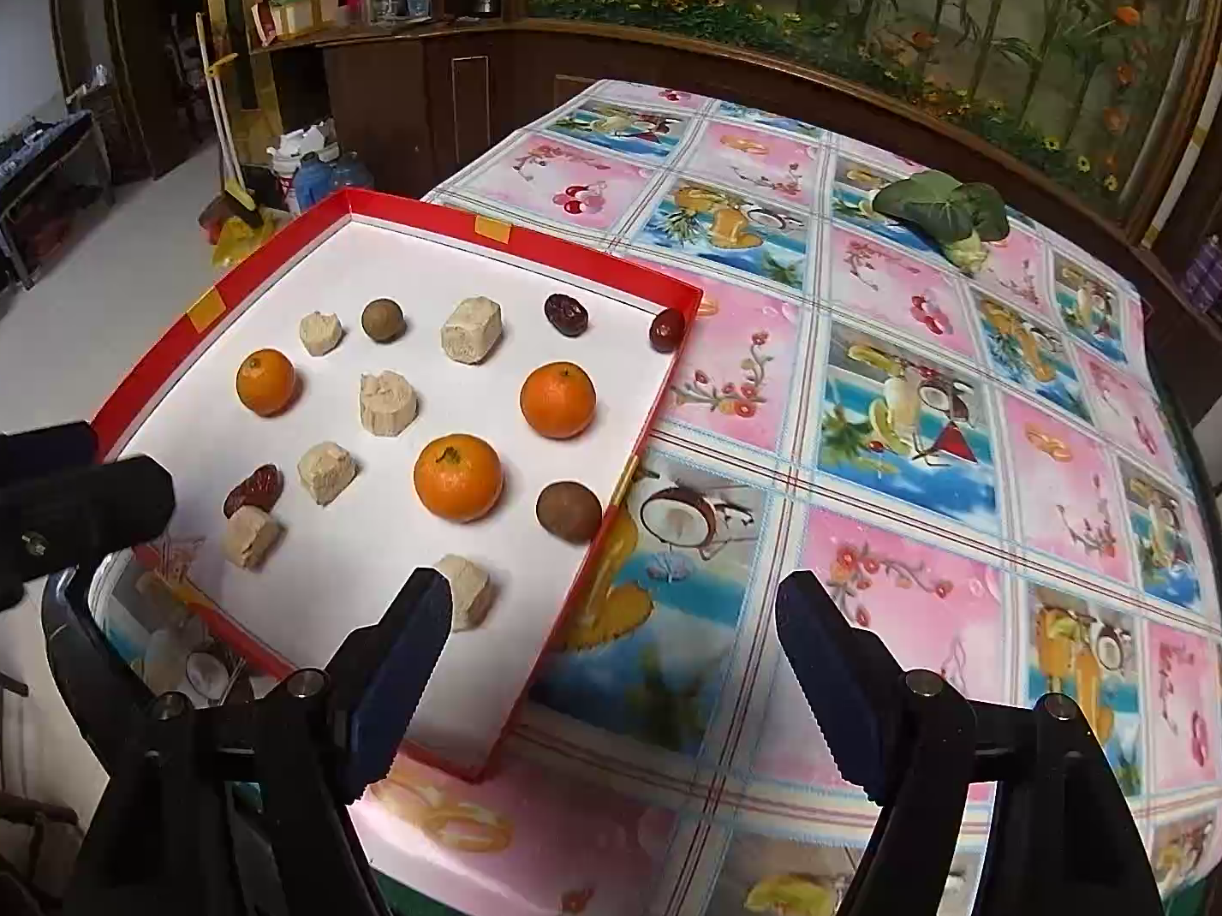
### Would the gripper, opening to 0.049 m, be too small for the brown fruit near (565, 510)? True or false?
false

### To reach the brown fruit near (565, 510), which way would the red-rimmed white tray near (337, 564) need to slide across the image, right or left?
right

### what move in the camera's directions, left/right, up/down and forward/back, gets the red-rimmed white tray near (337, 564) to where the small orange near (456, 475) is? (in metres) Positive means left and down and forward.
(-0.05, -0.04, +0.00)

